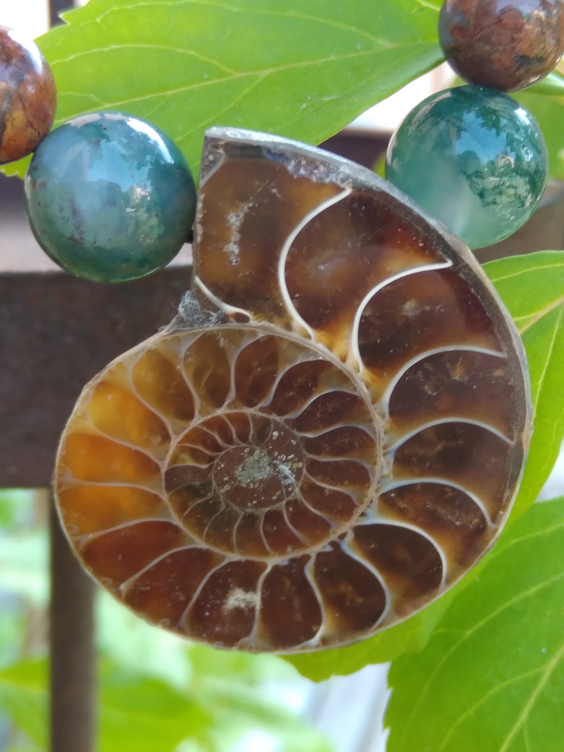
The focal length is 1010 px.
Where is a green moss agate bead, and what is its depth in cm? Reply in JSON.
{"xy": [109, 198], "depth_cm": 5.6}
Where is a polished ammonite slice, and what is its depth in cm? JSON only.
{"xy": [299, 414], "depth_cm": 6.0}
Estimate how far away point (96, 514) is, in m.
0.062
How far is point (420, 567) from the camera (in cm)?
6.3
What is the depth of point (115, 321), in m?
0.071
